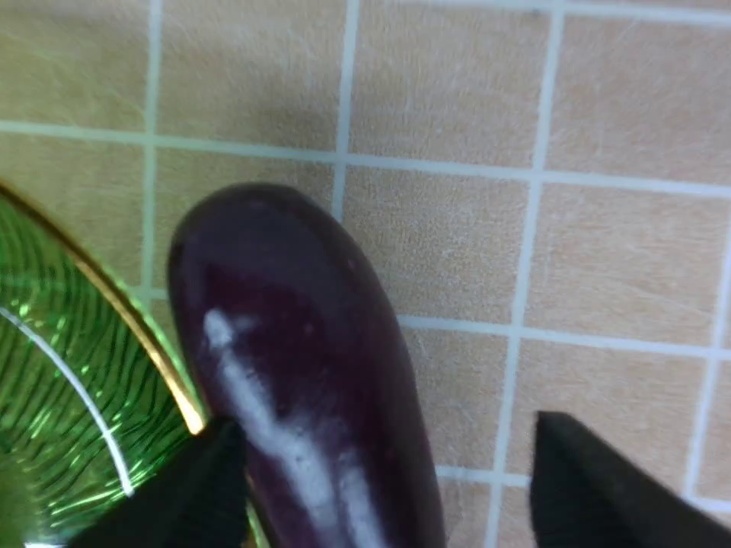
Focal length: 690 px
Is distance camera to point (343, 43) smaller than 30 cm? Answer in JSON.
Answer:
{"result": true}
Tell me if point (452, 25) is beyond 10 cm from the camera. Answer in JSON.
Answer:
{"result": true}
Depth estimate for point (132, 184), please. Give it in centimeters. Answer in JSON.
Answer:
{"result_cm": 18.7}
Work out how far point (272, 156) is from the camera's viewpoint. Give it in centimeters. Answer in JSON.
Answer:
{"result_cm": 18.6}
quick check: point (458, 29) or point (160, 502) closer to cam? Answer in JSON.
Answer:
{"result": "point (160, 502)"}
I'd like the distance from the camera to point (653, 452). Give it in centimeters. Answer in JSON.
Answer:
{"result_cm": 19.1}
